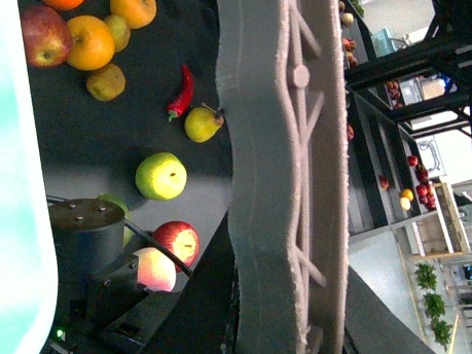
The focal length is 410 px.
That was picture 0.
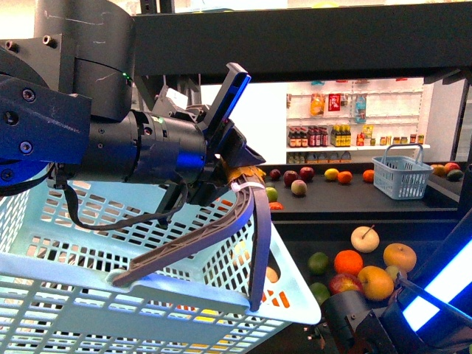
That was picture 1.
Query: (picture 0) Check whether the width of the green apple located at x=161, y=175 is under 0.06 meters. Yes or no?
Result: No
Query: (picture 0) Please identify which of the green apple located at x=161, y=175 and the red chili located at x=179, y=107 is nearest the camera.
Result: green apple
